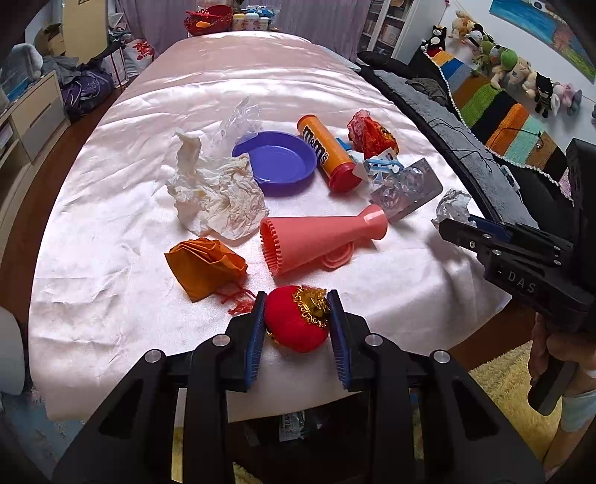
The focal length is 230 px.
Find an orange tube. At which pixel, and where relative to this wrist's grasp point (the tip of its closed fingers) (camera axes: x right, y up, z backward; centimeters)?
(328,153), offset (2.7, 11.3, -6.6)

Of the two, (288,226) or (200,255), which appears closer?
(200,255)

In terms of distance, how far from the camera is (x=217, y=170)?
0.593ft

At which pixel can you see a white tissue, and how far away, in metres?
[216,190], 0.176 metres

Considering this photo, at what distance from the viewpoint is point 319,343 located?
4.04 inches

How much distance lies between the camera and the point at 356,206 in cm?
20.1

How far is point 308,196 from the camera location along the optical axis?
19.6 centimetres

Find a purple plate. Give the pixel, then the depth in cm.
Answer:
(276, 162), 21.3 cm

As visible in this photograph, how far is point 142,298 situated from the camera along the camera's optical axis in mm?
125

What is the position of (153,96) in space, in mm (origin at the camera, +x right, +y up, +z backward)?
(-227, 226, -254)

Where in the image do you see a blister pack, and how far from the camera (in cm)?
(406, 186), 17.3 cm

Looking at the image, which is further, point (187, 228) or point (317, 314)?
point (187, 228)

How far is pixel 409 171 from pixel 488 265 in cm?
9.8

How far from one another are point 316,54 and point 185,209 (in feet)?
2.105

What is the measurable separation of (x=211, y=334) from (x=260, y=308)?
0.049 m

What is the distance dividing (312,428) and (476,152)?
4.055 ft

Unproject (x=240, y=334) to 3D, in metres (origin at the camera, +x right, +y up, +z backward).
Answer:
(-0.023, -0.037, -0.083)

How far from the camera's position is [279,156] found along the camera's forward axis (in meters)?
0.218

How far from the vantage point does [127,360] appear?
0.099m

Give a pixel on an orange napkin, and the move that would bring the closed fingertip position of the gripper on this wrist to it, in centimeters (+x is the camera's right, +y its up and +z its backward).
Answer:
(205, 264), offset (-5.1, 2.1, 1.3)

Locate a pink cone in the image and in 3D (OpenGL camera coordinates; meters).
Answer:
(317, 235), at (0.012, 0.003, -0.143)

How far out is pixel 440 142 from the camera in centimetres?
84.0

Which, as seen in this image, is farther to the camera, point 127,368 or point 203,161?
point 203,161
